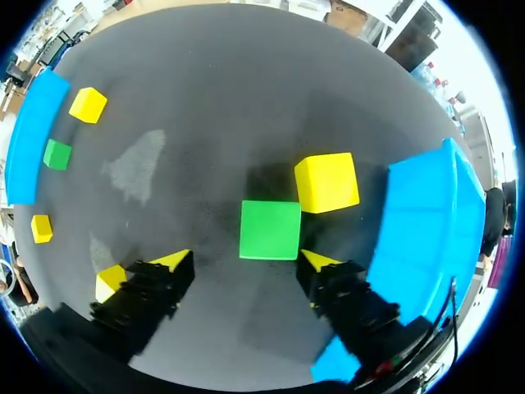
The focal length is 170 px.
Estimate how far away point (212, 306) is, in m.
0.106
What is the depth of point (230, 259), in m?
0.108
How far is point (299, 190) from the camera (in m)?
0.105
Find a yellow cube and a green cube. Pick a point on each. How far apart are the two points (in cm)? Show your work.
Yellow cube: at (326, 182), depth ≈ 8.2 cm
Green cube: at (271, 231), depth ≈ 8.0 cm
Gap in the image plane ≈ 3.7 cm
Depth gap = 8.2 - 8.0 = 0.2 cm
Distance = √(gap in the image plane² + depth gap²) = √(3.7² + 0.2²) = 3.7 cm
